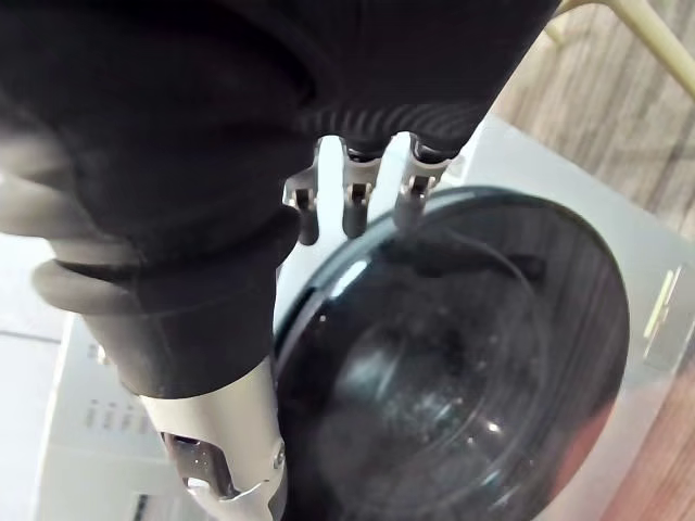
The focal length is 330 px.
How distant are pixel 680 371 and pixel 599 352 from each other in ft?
0.912

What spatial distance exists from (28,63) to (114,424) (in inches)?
10.30

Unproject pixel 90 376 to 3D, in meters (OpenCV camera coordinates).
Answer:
(-0.167, 0.070, 0.221)

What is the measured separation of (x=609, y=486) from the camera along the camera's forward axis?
0.453 m

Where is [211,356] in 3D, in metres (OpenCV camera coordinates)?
(-0.030, 0.020, 0.078)

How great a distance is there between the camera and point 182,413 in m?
0.086

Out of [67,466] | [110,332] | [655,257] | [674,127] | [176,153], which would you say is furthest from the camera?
[674,127]

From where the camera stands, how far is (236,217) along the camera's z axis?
61 millimetres

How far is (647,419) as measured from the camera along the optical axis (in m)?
0.464

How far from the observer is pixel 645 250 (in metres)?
0.384

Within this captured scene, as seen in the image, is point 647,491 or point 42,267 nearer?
point 42,267

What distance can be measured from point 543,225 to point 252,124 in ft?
0.932

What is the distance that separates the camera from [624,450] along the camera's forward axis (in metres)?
0.453

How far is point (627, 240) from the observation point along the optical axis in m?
0.369

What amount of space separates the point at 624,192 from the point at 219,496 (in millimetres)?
877

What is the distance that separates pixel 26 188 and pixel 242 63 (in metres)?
0.035

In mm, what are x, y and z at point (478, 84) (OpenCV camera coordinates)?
(30, -40, 70)

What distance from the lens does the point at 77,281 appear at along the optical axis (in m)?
0.062

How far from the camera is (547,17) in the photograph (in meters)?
0.062

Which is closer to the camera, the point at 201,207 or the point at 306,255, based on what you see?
the point at 201,207

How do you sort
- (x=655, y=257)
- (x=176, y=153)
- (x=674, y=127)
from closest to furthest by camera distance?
(x=176, y=153) < (x=655, y=257) < (x=674, y=127)

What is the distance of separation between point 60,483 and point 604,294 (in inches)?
18.46
